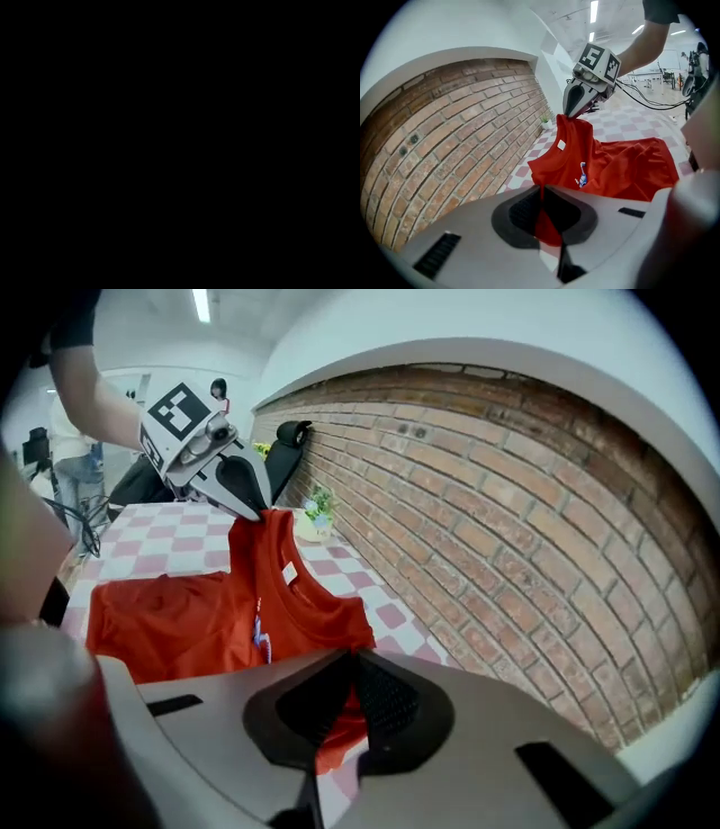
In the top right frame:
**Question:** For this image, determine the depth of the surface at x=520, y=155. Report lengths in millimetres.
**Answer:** 549 millimetres

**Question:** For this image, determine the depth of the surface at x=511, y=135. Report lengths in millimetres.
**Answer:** 514 millimetres

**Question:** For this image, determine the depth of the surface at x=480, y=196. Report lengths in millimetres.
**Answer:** 320 millimetres

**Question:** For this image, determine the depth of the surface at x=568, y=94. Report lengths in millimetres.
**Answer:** 217 millimetres

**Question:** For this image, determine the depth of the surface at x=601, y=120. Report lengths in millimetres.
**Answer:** 476 millimetres

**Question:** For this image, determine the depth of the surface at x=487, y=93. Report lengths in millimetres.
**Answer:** 397 millimetres

